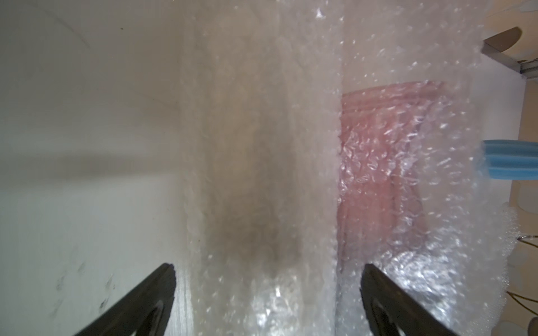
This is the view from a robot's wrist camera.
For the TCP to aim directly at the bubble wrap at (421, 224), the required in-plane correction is 9.5 cm to the right and 0.5 cm up.
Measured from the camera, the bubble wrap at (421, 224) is 11.6 cm away.
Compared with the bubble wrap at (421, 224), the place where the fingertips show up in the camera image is lower.
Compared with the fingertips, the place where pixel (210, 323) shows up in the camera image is lower.
